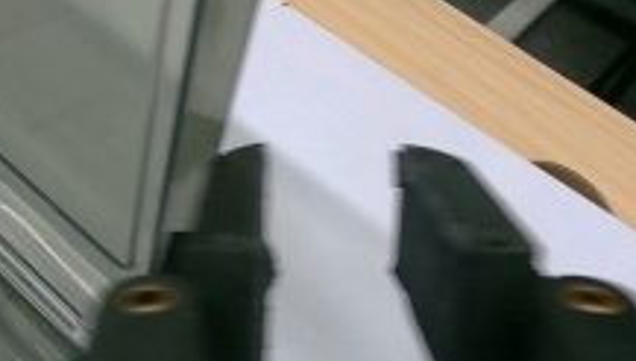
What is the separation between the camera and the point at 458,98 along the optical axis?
12.23 inches

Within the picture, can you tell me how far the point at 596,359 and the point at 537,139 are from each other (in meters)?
0.258

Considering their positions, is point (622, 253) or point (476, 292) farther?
point (622, 253)

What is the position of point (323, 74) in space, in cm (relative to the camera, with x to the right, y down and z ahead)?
(0.2, -4.4, 26.4)

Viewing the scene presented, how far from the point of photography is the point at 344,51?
276 mm

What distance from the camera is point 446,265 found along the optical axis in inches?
3.10

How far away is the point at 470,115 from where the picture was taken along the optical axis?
30.5cm

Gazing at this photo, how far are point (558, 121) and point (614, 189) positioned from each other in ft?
0.136

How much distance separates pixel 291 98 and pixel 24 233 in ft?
0.419

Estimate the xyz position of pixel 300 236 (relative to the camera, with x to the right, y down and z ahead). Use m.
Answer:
(-0.006, 0.019, 0.214)

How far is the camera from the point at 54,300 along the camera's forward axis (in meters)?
0.140

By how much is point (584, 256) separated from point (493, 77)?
11.9 cm

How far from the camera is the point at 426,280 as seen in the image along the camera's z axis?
85 millimetres

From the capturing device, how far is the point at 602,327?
6.7cm

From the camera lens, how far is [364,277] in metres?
0.211

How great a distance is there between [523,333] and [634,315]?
1.2 centimetres

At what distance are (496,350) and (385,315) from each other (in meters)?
0.129

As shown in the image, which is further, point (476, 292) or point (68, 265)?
point (68, 265)

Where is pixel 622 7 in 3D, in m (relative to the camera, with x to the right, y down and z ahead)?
(0.758, -0.433, 1.617)

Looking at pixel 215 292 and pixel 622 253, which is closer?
pixel 215 292

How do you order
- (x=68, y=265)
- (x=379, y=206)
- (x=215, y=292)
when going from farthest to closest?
(x=379, y=206) > (x=68, y=265) > (x=215, y=292)

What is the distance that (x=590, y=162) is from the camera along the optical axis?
1.000 ft

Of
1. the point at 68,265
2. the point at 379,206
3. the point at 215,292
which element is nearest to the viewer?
the point at 215,292
